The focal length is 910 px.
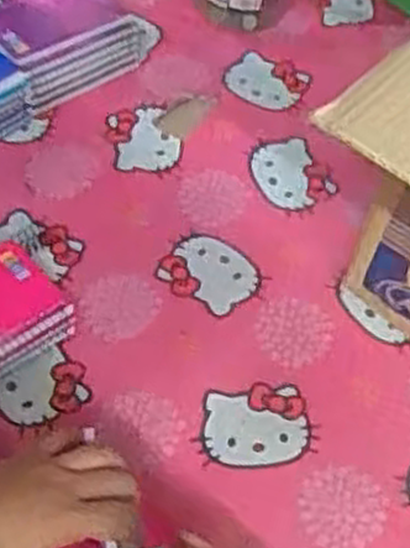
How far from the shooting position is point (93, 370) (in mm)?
695

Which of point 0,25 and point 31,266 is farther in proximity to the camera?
point 0,25

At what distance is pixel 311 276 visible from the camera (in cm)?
78.1

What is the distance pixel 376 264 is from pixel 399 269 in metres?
0.02

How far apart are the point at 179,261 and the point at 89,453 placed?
0.865ft

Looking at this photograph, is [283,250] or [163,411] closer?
[163,411]

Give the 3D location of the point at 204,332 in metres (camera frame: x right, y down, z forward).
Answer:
(-0.001, 0.047, 0.734)

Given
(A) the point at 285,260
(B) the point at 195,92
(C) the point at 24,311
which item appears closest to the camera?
(C) the point at 24,311

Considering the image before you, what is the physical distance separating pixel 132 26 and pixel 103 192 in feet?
0.59

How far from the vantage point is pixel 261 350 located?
734mm

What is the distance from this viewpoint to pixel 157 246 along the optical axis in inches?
30.55

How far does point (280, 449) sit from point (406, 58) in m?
0.31

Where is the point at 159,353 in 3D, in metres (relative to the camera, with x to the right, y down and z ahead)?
(-0.036, 0.062, 0.711)

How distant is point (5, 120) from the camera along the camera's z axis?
0.81 meters

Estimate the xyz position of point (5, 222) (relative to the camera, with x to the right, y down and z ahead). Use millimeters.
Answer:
(-172, -45, 770)

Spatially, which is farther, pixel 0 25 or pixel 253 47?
pixel 253 47

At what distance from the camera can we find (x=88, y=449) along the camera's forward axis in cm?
54.3

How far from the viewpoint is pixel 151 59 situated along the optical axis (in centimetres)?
91.1

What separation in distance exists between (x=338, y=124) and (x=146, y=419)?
29.0 centimetres

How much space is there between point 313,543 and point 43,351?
244 mm

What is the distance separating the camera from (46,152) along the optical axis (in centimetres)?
82.4

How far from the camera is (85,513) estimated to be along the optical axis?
0.51 metres

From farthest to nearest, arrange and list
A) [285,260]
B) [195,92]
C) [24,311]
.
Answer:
[195,92]
[285,260]
[24,311]
